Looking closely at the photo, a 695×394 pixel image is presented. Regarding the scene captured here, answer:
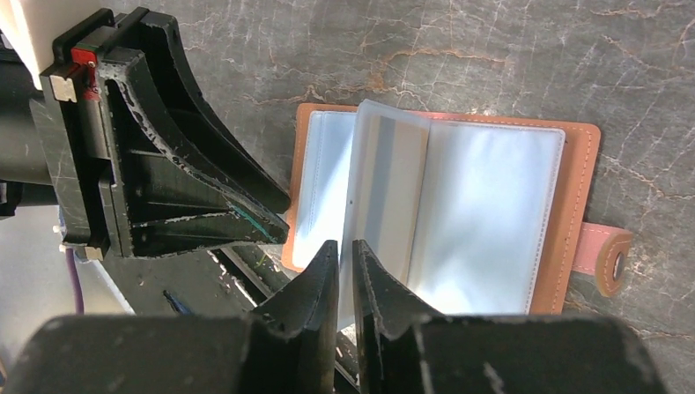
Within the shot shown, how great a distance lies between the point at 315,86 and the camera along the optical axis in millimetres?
234

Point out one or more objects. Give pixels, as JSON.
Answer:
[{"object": "clear leaf", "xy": [391, 176]}]

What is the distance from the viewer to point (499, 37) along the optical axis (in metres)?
0.18

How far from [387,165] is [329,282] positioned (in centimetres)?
7.4

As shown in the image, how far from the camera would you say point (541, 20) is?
167 millimetres

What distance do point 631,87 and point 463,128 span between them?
6.6 centimetres

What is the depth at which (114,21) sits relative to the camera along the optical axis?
0.17 m

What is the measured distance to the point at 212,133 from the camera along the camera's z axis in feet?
0.66

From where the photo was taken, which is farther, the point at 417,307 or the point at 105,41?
the point at 105,41

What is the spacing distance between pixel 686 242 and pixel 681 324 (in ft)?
0.10

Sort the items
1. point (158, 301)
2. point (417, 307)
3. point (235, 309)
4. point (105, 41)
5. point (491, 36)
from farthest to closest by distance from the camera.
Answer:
point (158, 301) → point (235, 309) → point (491, 36) → point (105, 41) → point (417, 307)

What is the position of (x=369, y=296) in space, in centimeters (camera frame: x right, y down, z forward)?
(0.5, 2.3, 8.8)

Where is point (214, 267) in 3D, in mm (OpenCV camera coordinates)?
(-102, 54, 291)

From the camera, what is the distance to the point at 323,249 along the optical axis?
128 mm

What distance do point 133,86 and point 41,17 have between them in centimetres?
3.4

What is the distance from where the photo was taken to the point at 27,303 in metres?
0.49

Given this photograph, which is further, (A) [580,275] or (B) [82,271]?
(B) [82,271]

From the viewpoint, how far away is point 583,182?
15.7 centimetres
